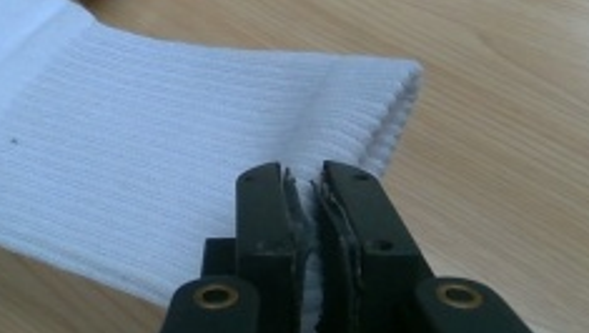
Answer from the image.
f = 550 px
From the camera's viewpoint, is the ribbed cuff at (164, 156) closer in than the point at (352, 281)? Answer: no
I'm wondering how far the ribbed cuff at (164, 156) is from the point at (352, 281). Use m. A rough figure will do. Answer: 0.08m
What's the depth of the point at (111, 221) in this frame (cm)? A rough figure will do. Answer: 13cm
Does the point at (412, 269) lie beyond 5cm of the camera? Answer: yes
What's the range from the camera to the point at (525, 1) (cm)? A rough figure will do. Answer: 24cm
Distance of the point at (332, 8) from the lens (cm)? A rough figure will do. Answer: 24cm
